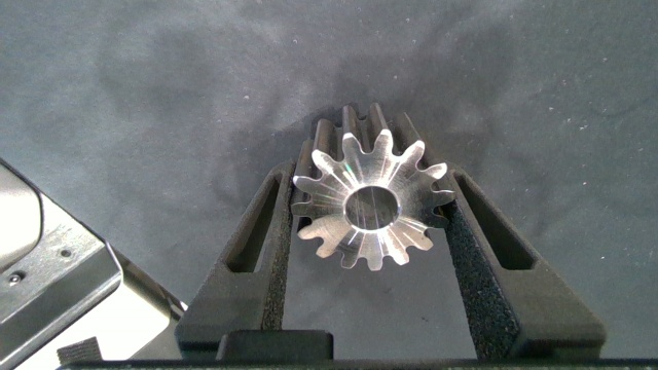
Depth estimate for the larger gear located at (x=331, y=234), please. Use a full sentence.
The larger gear located at (x=331, y=234) lies at roughly 0.106 m from the camera.
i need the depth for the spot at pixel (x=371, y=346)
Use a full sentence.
The distance from the camera to the spot at pixel (x=371, y=346) is 0.214 m.
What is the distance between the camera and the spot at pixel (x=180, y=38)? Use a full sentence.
The distance between the lens and the spot at pixel (x=180, y=38) is 0.124 m.
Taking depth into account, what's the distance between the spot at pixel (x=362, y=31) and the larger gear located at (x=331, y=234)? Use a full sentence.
The estimated distance from the larger gear located at (x=331, y=234) to the spot at pixel (x=362, y=31) is 0.073 m.
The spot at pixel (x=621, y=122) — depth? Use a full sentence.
The camera is separated from the spot at pixel (x=621, y=122) by 0.132 m.
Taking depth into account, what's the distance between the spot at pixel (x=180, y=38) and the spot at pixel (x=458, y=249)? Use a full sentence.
The spot at pixel (x=180, y=38) and the spot at pixel (x=458, y=249) sit about 0.121 m from each other.
